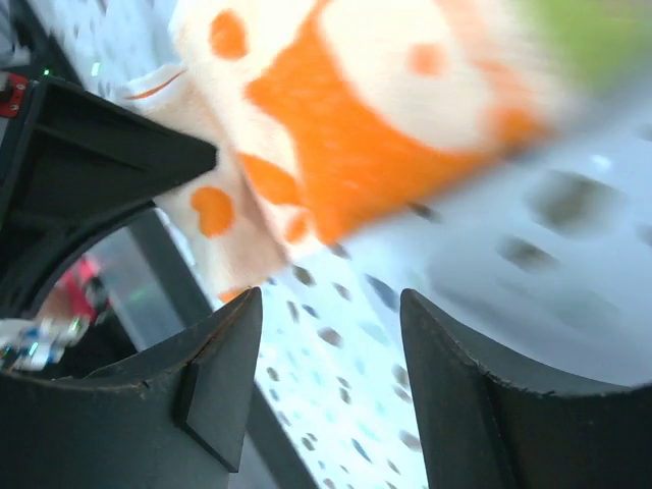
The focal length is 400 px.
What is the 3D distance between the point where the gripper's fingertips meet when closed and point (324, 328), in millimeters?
88

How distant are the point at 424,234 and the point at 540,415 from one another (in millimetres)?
102

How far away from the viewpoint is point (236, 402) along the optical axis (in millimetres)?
112

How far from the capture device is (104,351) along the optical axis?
990mm

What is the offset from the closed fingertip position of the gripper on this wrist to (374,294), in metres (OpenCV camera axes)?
(0.020, 0.002, 0.036)

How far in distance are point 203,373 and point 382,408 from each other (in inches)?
6.37

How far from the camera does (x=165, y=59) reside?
0.237 meters

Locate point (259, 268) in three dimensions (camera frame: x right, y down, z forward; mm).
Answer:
(-37, 9, 201)

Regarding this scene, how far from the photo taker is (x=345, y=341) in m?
0.222

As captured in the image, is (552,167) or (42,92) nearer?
(552,167)

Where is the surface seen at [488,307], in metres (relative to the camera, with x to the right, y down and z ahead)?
(0.054, 0.020, 0.140)

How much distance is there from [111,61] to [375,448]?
1.099 ft

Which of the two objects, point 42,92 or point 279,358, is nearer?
point 42,92

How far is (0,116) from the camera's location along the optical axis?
0.532ft

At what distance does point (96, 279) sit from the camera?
2.570 feet

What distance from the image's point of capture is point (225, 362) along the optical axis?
3.93 inches

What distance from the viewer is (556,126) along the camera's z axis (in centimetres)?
10.1

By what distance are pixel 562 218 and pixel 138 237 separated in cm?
43.7

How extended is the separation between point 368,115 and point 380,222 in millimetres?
44

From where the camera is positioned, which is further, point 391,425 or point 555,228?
point 391,425

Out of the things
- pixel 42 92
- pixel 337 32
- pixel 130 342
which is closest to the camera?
pixel 337 32

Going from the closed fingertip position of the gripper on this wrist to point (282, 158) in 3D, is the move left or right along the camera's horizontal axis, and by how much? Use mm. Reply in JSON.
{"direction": "left", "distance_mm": 21}

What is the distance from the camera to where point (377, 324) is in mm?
193

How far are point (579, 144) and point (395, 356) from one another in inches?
4.96

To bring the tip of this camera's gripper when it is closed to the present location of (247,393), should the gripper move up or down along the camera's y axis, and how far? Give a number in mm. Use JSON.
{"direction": "down", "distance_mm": 27}

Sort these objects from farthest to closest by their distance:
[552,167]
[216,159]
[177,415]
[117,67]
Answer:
[117,67]
[216,159]
[552,167]
[177,415]

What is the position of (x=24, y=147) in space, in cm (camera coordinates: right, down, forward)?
(-12.4, -4.2, 15.9)
